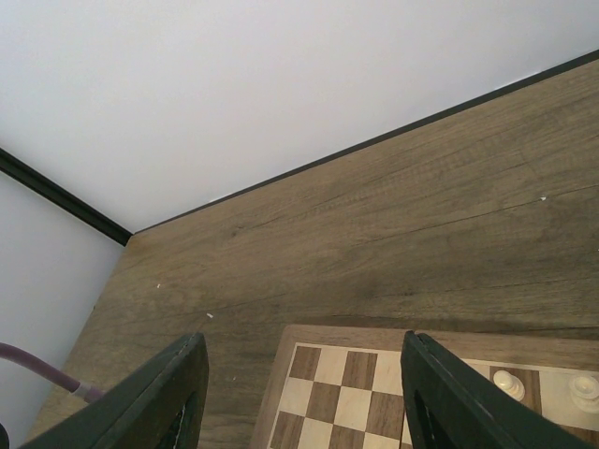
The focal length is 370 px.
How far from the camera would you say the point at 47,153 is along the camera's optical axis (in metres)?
0.72

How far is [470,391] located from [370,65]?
48.0cm

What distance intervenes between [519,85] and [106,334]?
76.1 centimetres

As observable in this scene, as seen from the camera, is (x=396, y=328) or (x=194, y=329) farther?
(x=194, y=329)

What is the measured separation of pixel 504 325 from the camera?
0.29 metres

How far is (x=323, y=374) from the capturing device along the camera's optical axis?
1.094ft

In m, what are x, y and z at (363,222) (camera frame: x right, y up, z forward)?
(0.081, 0.003, 0.451)

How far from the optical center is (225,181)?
2.299 ft

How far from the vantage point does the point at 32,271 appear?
74.2 centimetres

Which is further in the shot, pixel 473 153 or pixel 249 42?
pixel 249 42

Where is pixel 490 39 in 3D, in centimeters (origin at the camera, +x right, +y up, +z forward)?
(22.8, 21.8, 42.7)

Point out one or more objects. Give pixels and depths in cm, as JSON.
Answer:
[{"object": "desk", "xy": [374, 215], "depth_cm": 44.7}]

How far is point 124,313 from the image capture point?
0.67m

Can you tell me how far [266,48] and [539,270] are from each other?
40.4 centimetres

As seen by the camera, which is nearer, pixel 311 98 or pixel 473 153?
pixel 473 153

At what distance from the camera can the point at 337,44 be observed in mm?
460

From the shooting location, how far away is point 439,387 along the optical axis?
70mm

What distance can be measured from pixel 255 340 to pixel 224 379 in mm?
59
